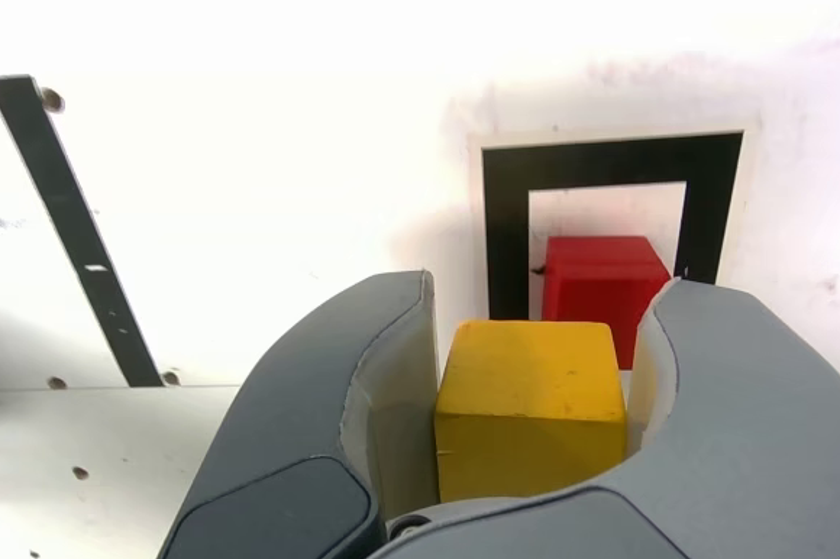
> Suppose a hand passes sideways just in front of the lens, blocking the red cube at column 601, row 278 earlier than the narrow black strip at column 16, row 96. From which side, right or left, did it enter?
right
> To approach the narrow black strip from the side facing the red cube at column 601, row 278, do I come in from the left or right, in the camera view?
right
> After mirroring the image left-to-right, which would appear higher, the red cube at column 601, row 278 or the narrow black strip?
the narrow black strip
